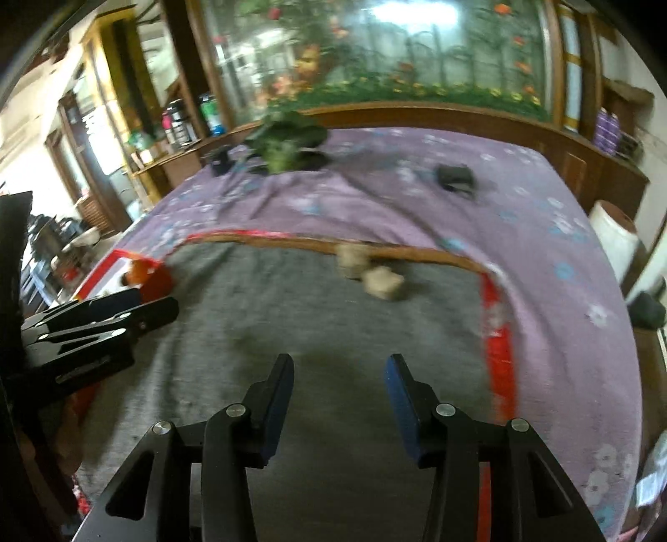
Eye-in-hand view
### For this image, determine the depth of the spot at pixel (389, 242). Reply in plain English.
Looks like 236 mm.

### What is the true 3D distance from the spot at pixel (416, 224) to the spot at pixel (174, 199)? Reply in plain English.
Just about 541 mm.

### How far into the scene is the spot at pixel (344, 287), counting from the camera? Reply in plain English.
208 mm, roughly.

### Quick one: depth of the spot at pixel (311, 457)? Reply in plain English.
That's 129 mm.

